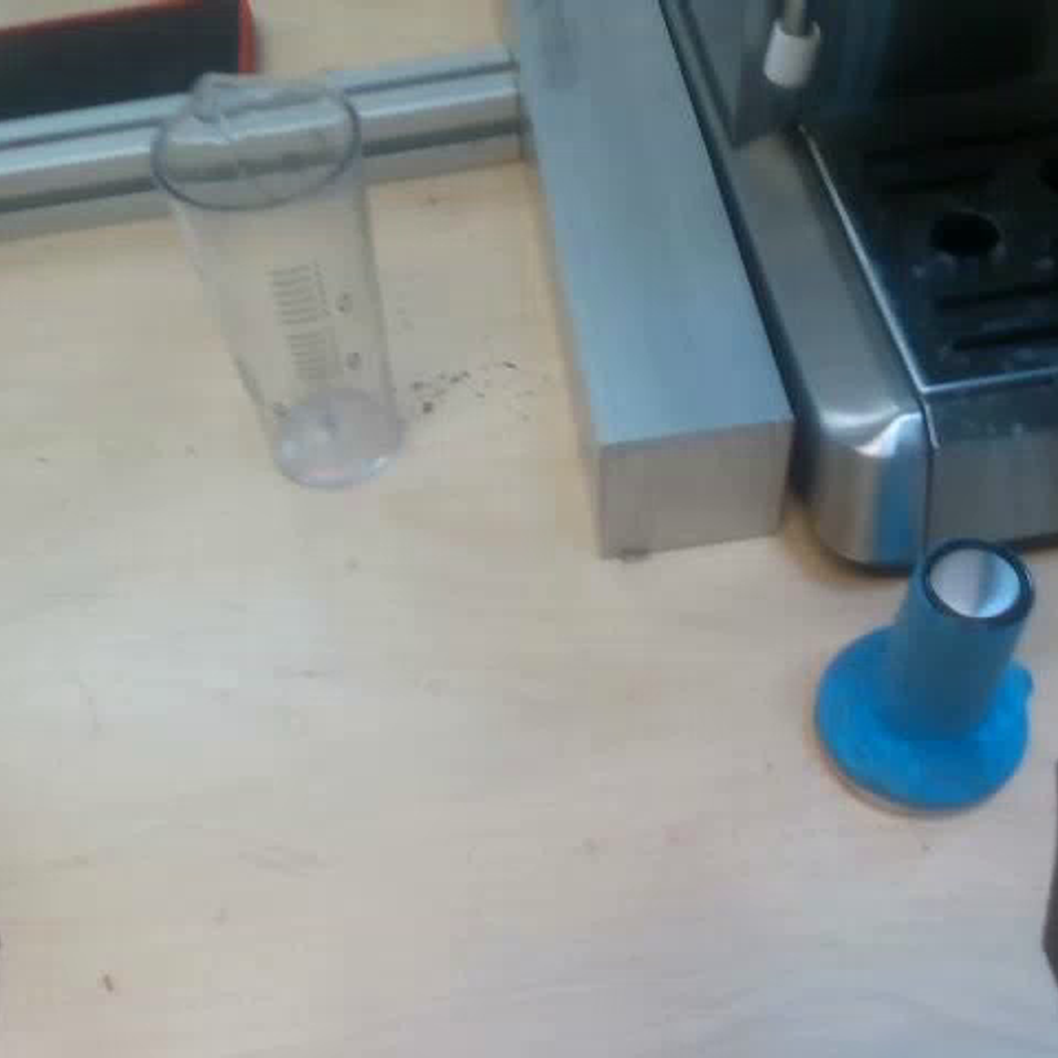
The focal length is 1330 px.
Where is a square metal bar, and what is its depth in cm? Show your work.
Pixel: (662, 309)
Edge pixels: (554, 282), (736, 250)
Size in pixels = √((736 − 554)² + (282 − 250)²) = 185 px
True size ≈ 5.1 cm
Distance = focal length × true size / size in pixels = 1330 × 5.1 / 185 = 36.7 cm
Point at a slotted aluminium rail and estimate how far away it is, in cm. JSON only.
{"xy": [73, 159], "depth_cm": 46.7}
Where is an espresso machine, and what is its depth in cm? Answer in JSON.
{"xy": [979, 287], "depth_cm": 35.0}
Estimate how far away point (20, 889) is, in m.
0.337
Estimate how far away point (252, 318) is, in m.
0.344
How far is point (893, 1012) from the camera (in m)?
0.300
